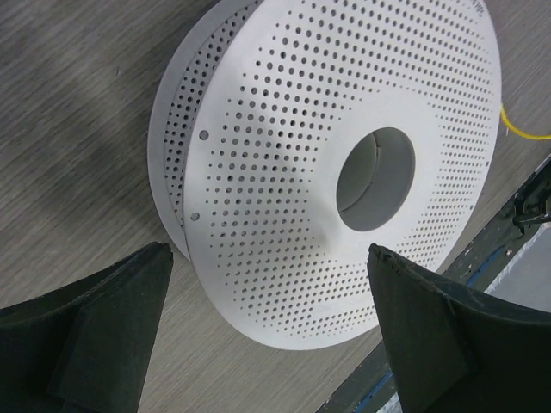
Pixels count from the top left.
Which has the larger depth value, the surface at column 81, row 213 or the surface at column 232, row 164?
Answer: surface at column 81, row 213
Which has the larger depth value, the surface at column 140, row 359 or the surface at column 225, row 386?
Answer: surface at column 225, row 386
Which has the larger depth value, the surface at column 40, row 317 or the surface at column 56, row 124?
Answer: surface at column 56, row 124
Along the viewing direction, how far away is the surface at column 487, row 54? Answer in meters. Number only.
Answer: 0.175
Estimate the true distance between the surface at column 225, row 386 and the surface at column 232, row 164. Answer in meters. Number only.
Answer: 0.208
